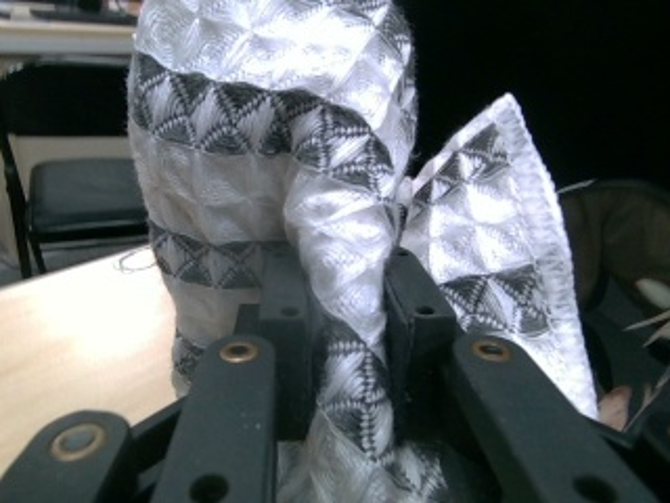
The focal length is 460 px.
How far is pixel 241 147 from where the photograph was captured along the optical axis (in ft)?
0.305

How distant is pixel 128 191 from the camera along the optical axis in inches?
43.35

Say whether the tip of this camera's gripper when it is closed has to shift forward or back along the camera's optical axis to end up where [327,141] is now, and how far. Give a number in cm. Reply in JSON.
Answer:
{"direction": "back", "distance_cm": 2.6}

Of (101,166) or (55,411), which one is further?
(101,166)

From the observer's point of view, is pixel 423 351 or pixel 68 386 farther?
pixel 68 386

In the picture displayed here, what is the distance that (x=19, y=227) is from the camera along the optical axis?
0.954 metres

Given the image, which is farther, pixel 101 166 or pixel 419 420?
pixel 101 166

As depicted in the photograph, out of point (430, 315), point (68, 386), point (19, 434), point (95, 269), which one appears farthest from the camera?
point (95, 269)

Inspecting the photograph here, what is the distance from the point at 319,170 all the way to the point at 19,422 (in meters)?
0.323

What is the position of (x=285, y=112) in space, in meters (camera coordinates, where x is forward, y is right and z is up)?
(0.090, -0.010, 0.028)

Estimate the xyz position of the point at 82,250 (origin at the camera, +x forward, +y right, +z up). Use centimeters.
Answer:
(112.0, -65.5, 0.3)

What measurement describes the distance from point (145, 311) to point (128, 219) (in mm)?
698

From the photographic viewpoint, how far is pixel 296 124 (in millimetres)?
90

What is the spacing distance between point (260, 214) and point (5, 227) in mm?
1514

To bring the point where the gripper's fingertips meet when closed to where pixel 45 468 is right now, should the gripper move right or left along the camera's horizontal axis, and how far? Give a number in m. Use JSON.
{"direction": "left", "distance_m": 0.033}

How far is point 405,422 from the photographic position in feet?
0.274

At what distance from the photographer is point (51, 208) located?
97.2cm

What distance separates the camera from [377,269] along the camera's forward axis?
88mm

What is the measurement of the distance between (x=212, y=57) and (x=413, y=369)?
7.3cm

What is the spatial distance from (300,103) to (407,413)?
0.062 m

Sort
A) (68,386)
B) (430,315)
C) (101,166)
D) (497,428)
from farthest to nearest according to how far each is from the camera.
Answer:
(101,166), (68,386), (430,315), (497,428)

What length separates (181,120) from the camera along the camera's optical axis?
94 mm

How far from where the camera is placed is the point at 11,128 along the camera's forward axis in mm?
819

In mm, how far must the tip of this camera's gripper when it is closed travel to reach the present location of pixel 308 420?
40

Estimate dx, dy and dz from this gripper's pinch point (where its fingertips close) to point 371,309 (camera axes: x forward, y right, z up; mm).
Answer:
(-28, 8, -3)

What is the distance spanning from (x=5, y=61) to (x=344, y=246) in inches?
56.74

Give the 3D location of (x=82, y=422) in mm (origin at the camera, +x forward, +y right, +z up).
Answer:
(57, -34, -23)
